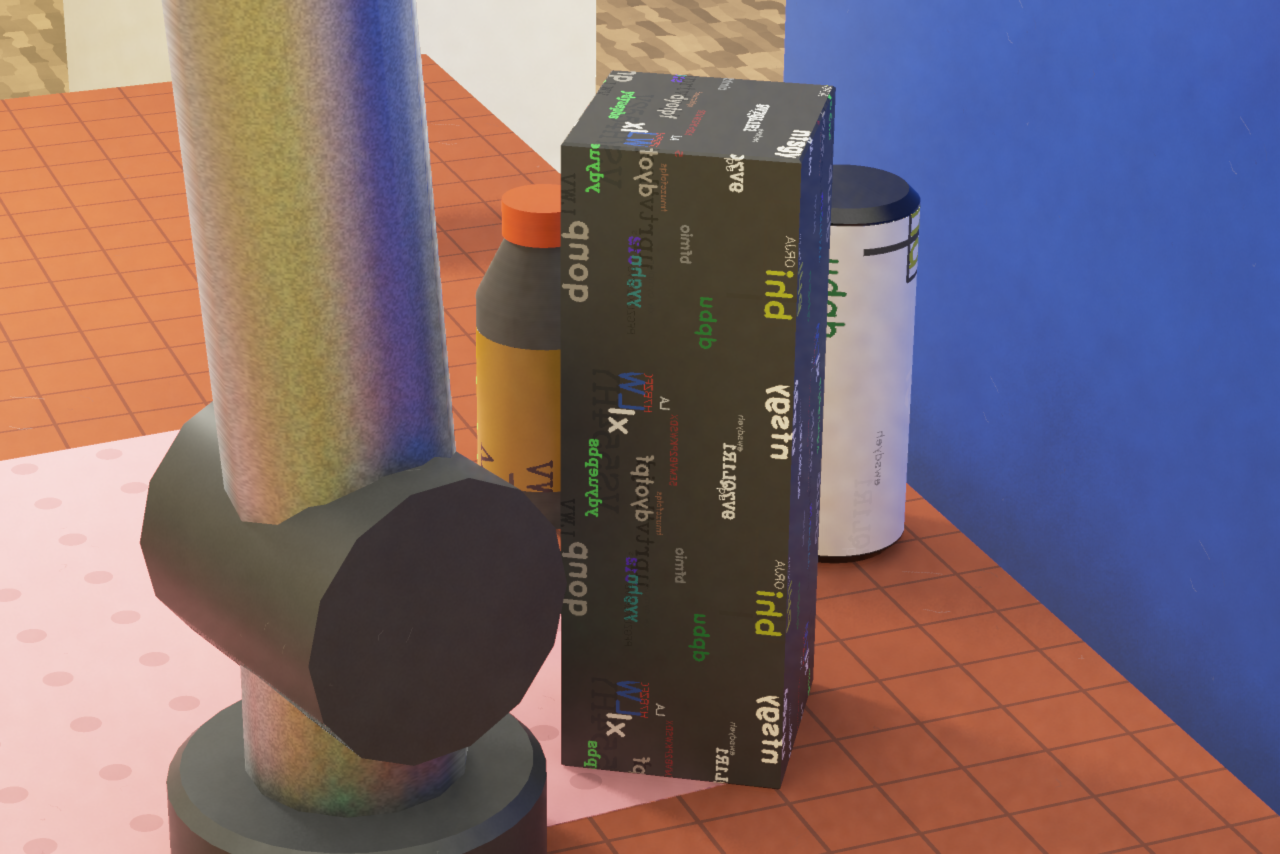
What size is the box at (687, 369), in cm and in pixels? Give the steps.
Actual size ≈ 21.6 cm
Opposite edges: (672, 777), (699, 76)
Apparent size = √((699 − 672)² + (777 − 76)²) = 702 px
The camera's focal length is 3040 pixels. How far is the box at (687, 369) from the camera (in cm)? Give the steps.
Distance = focal length × actual size / apparent size = 3040 × 21.6 / 702 = 93.5 cm
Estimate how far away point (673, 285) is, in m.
0.88
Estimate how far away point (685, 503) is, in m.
0.91
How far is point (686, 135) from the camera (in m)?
0.87
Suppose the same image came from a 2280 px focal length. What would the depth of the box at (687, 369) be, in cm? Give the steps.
Distance = focal length × actual size / apparent size = 2280 × 21.6 / 702 = 70.2 cm
